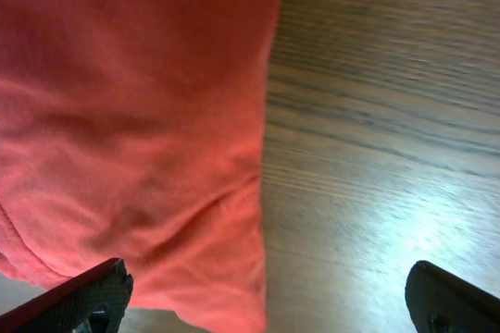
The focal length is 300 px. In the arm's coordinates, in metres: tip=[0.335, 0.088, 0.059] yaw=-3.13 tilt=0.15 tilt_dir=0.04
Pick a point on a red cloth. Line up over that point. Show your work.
Red cloth: pixel (120, 82)
Going straight down, the gripper lands at: (287, 178)
Error right in the picture: about -0.066 m
Error up in the picture: about 0.051 m
Picture right, in the arm's axes = (cos(yaw), sin(yaw)) = (cos(-3.13), sin(-3.13)) = (-1.000, -0.012)
Picture up, in the arm's axes = (-sin(yaw), cos(yaw)) = (0.012, -1.000)
Move = error right * picture right + error up * picture up = -0.066 * (-1.000, -0.012) + 0.051 * (0.012, -1.000) = (0.067, -0.050) m
Goal = tip + move = (0.335, 0.088) + (0.067, -0.050) = (0.402, 0.038) m
Distance to move = sqrt(0.067^2 + (-0.050)^2) = 0.084 m
Lined up before moving (within 0.02 m)? 0.084 >= 0.02, so no
